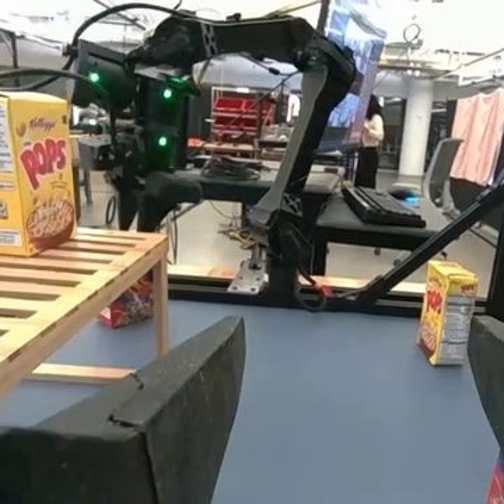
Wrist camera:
How far forward is the yellow box near (16, 130), measured from the fingertips along where the gripper points?
A: 43.5 centimetres
B: 24.4 centimetres
C: 13.7 centimetres
B
Operator question: is the yellow box near (16, 130) to the gripper's left in this view?
A: No
B: Yes
B
Going by the picture from the wrist, should the gripper shift up or shift down to point at the yellow box near (16, 130)?
A: up
B: down
A
